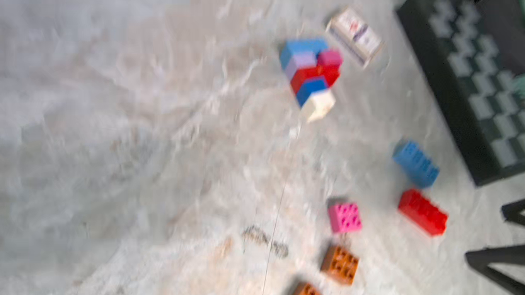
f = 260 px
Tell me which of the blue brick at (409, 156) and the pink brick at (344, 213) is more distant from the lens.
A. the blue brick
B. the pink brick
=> A. the blue brick
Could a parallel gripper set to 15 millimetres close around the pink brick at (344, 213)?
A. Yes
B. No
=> B. No
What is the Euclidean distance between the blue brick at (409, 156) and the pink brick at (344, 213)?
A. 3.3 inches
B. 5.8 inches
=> B. 5.8 inches
